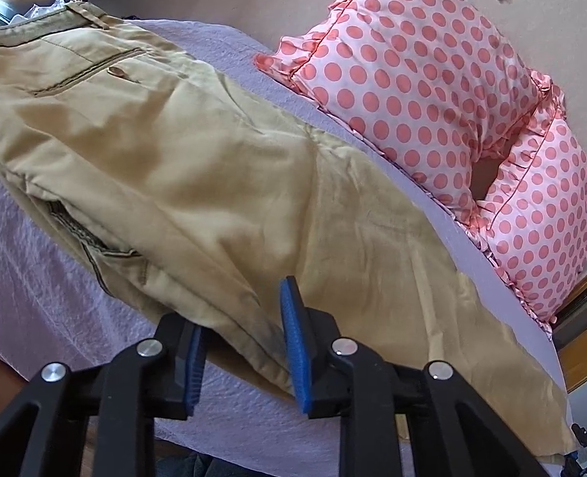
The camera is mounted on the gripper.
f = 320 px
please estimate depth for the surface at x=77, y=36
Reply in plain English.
The distance between the lens and the surface at x=77, y=36 is 15.7 cm.
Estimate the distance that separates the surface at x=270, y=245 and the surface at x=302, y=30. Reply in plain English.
A straight line from the surface at x=270, y=245 to the surface at x=302, y=30 would be 61.6 cm long.
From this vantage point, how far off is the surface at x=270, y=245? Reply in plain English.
The camera's distance to the surface at x=270, y=245 comes out to 15.1 cm.
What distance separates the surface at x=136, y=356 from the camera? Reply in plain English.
The camera sees the surface at x=136, y=356 at a depth of 7.0 cm.
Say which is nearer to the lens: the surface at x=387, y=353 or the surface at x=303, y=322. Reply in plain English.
Between the surface at x=387, y=353 and the surface at x=303, y=322, the one that comes first in depth is the surface at x=303, y=322.
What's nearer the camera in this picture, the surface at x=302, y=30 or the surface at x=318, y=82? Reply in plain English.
Measured from the camera, the closer of the surface at x=302, y=30 and the surface at x=318, y=82 is the surface at x=318, y=82.
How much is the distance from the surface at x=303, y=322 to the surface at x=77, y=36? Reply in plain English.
The actual distance between the surface at x=303, y=322 and the surface at x=77, y=36 is close to 23.9 cm.
